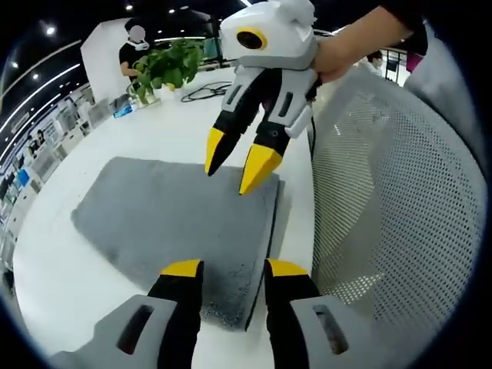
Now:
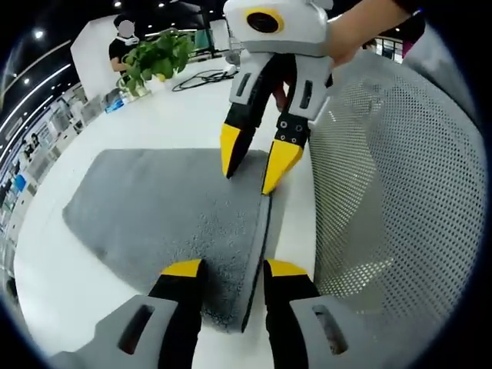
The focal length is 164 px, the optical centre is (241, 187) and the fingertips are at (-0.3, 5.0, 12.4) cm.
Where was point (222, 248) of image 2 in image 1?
[229, 253]
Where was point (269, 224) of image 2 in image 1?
[273, 232]
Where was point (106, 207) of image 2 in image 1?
[116, 212]
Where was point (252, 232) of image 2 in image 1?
[258, 243]
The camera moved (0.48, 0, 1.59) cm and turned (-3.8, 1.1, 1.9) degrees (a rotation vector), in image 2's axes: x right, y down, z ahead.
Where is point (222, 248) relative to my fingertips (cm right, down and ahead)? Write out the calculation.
In image 1: (229, 253)
Lens distortion: small
Corrected for the turn = (229, 253) rotated by (3.8, -1.1, -1.9) degrees = (228, 241)
Parallax in y = 241 − 248 = -7 px, too small to triangulate
Estimated depth ≈ 13.4 cm
Right of the camera ≈ -1.6 cm
Down from the camera ≈ 5.3 cm
Offset = (right, down, depth) − fingertips = (-1.6, 5.3, 13.4) − (-0.3, 5.0, 12.4) = (-1.3, 0.3, 1.0) cm
If I closed now, would that point be between the fingertips? maybe
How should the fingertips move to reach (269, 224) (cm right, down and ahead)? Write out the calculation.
In image 1: (273, 232)
Lens distortion: small
Corrected for the turn = (273, 232) rotated by (3.8, -1.1, -1.9) degrees = (271, 219)
Parallax in y = 219 − 224 = -5 px, too small to triangulate
Estimated depth ≈ 15.1 cm
Right of the camera ≈ 2.7 cm
Down from the camera ≈ 3.6 cm
Offset = (right, down, depth) − fingertips = (2.7, 3.6, 15.1) − (-0.3, 5.0, 12.4) = (3.0, -1.4, 2.7) cm
If I closed now, would that point be between the fingertips? no
